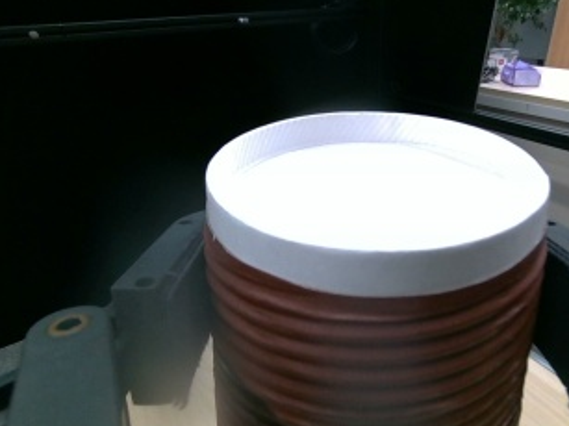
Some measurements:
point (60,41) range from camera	101 centimeters
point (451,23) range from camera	117 centimeters
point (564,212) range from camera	132 centimeters
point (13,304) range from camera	123 centimeters
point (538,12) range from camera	374 centimeters
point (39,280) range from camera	124 centimeters
